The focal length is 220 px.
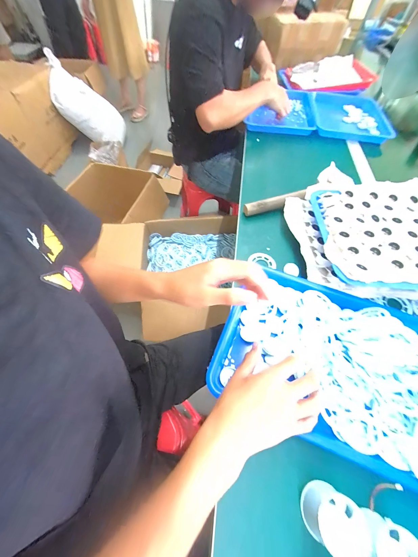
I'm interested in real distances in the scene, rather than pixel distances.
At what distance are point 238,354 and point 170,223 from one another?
77.5 centimetres

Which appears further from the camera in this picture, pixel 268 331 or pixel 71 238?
pixel 268 331

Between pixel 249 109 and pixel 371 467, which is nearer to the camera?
pixel 371 467

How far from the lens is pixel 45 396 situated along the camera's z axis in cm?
18.1

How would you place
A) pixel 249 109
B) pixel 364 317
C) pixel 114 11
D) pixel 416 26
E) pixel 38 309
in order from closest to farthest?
pixel 38 309
pixel 364 317
pixel 249 109
pixel 416 26
pixel 114 11

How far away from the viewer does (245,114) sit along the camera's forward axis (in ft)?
2.288

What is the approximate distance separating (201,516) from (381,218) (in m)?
0.561

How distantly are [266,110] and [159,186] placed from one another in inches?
26.79

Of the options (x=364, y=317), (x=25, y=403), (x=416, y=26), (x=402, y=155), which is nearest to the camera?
(x=25, y=403)

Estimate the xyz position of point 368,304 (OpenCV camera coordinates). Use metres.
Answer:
(0.295, 0.048, 0.403)

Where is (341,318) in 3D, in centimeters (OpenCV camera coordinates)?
(23.2, 7.1, 38.3)

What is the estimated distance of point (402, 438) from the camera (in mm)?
297

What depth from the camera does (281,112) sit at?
2.535ft

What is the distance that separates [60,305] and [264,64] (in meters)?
1.196

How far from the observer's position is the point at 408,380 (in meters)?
0.320

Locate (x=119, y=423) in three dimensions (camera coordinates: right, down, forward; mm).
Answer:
(-119, 194, 292)

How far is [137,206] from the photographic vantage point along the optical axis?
1296 mm

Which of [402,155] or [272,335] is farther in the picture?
[402,155]

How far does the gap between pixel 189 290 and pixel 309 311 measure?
0.240m

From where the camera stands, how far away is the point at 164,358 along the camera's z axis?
21.57 inches

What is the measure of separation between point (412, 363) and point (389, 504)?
0.182m

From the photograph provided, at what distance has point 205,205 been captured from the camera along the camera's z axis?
1.638 m

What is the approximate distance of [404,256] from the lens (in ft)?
1.311
